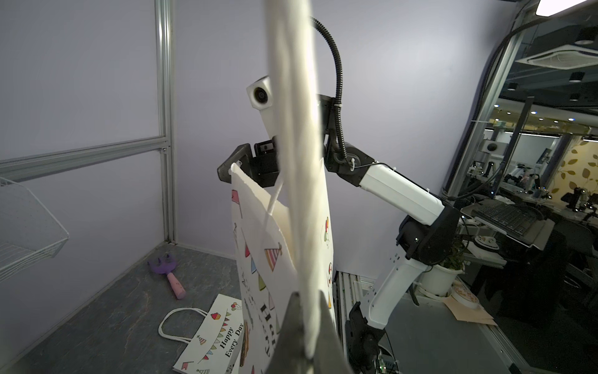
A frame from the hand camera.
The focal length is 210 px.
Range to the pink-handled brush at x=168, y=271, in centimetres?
70.0

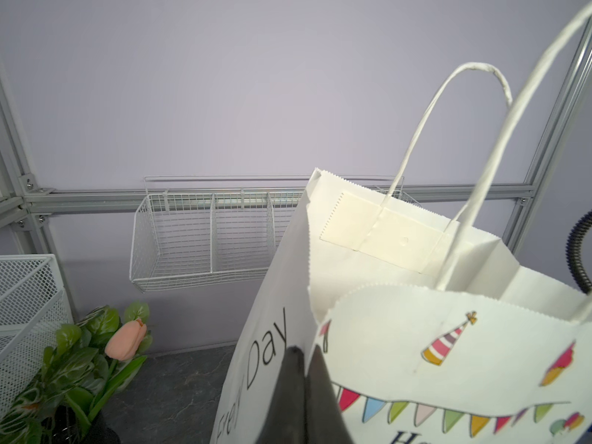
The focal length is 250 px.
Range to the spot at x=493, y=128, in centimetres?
62.5

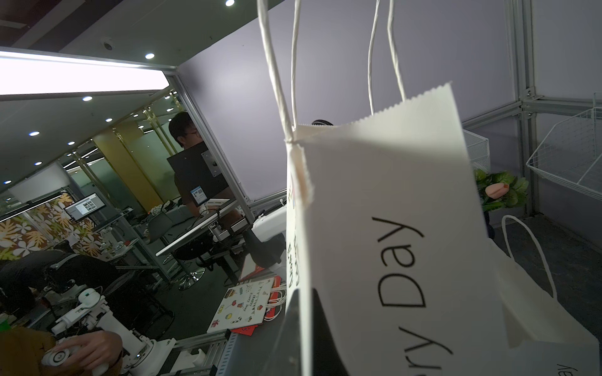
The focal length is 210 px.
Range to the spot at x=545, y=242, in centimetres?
65.3

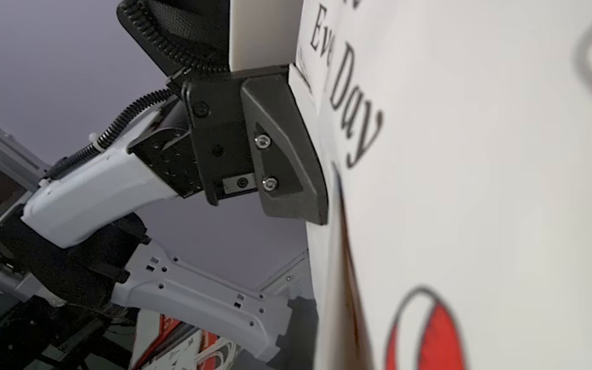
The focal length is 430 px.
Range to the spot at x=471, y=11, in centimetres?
5.2

